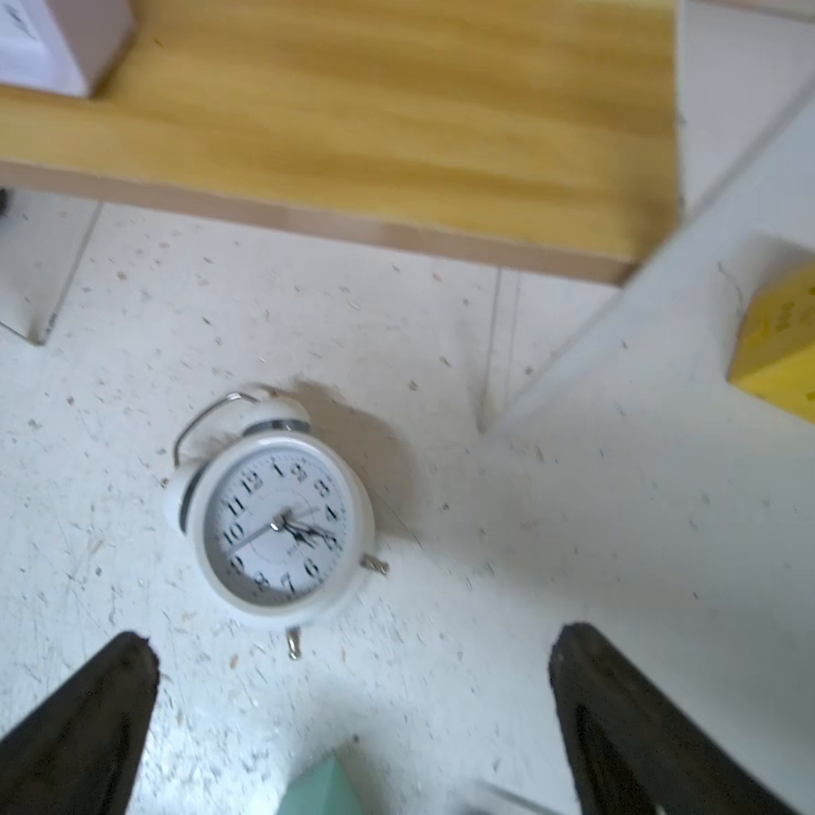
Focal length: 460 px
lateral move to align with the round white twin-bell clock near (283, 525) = 3 cm left
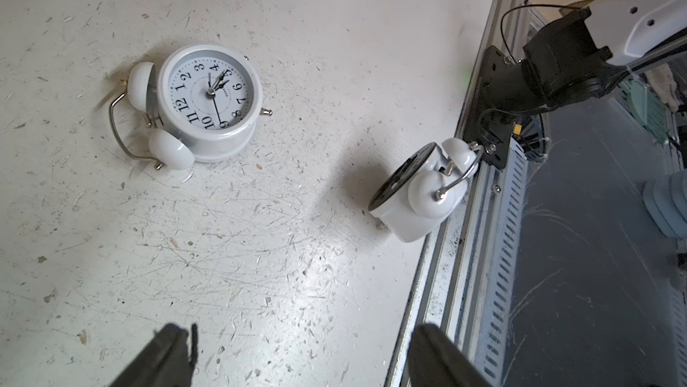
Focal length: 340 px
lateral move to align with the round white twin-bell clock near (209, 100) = 7 cm left
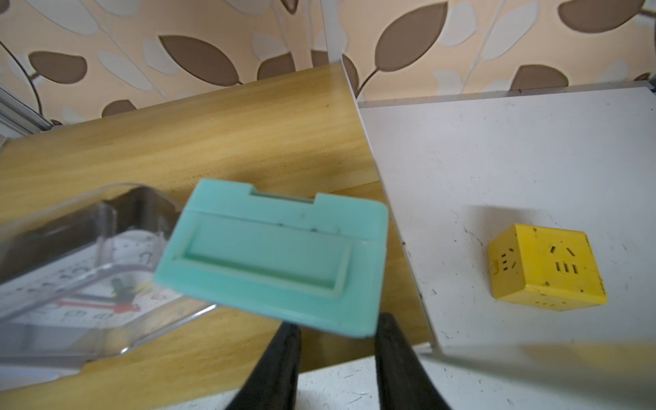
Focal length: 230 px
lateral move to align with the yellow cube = 18 cm right
